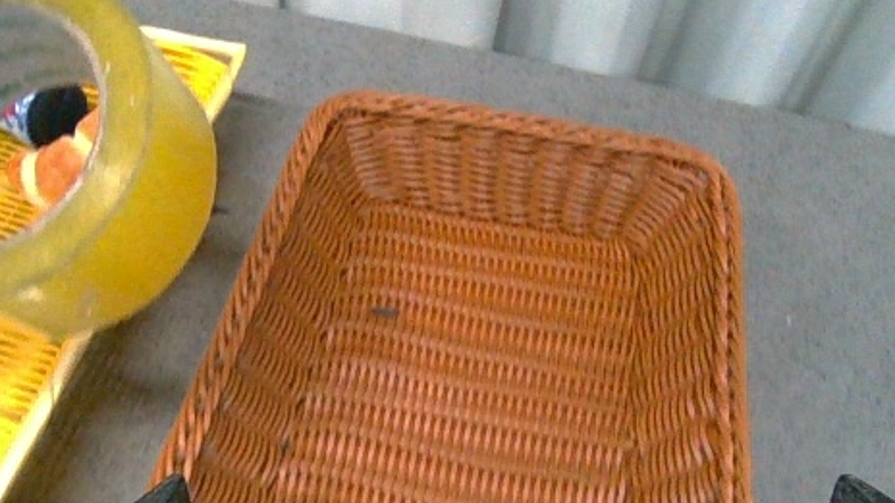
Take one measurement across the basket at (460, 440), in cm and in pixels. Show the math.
Actual size ≈ 24.5 cm
Opposite edges: (173, 430), (744, 439)
Size in the image = √((744 − 173)² + (439 − 430)²) = 571 px
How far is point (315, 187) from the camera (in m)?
0.42
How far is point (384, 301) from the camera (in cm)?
42.9
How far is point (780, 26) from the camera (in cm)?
53.2
